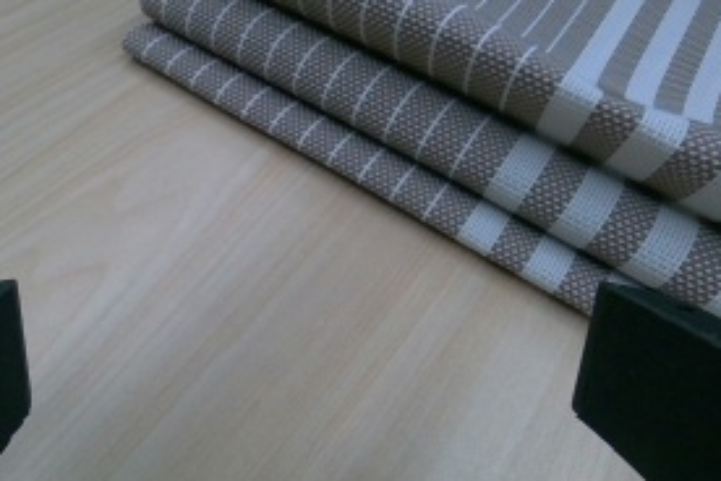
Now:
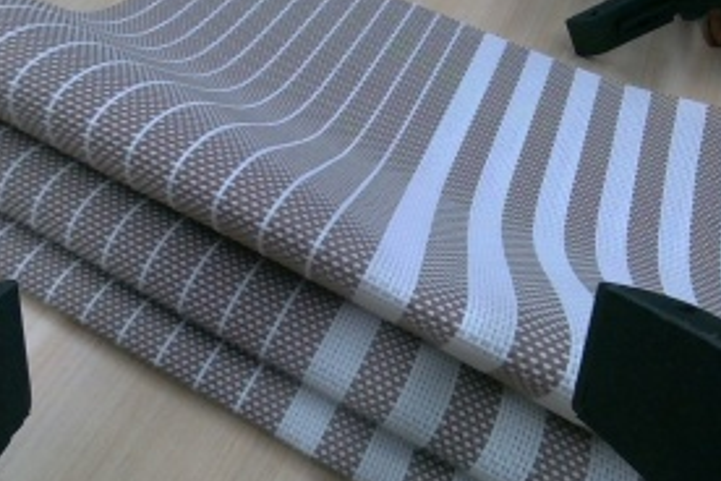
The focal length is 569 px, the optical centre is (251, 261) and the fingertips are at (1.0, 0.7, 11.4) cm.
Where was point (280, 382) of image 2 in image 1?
[464, 196]
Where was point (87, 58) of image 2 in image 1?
out of view
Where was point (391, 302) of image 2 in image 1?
[582, 104]
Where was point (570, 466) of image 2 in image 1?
out of view
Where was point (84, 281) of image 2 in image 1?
[302, 115]
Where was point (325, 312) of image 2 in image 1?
[509, 137]
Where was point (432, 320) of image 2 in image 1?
[616, 117]
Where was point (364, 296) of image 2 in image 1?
[558, 102]
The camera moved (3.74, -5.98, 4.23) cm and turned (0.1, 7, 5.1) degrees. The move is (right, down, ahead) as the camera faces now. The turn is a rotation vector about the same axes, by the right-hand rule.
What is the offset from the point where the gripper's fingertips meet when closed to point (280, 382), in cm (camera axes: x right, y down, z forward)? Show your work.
In image 1: (464, 196)
Lens distortion: small
Without the rotation = (464, 196) rotated by (-0.1, -7, -5.1) degrees = (382, 184)
Parallax in y = 184 - 382 = -198 px
Pixels from centre = 184 - 261 = -77 px
Depth = (focal length * move down - pixels from centre * move ahead) / parallax = (569 * (-5.98) - (-77) * 4.23) / (-198) = (-3402.62 - (-325.71)) / (-198) = -3076.91 / (-198) = 15.5 cm
Right of the camera = (x - centre x) * depth / focal length = (280 - 251) * 15.5 / 569 = 0.8 cm
Down from the camera = (y - centre y) * depth / focal length = (382 - 261) * 15.5 / 569 = 3.3 cm
From the fingertips = (right, down, depth) - fingertips = (0.8, 3.3, 15.5) - (1.0, 0.7, 11.4) = (-0.2, 2.6, 4.1) cm
Between the fingers? no
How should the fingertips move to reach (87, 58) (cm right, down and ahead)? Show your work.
In image 1: out of view, so can't triangulate
Depth ≈ 16.3 cm
Right of the camera = (x - centre x) * depth / focal length = (87 - 251) * 16.3 / 569 = -4.7 cm
Down from the camera = (y - centre y) * depth / focal length = (58 - 261) * 16.3 / 569 = -5.8 cm
From the fingertips = (right, down, depth) - fingertips = (-4.7, -5.8, 16.3) - (1.0, 0.7, 11.4) = (-5.7, -6.5, 4.9) cm
Between the fingers? no
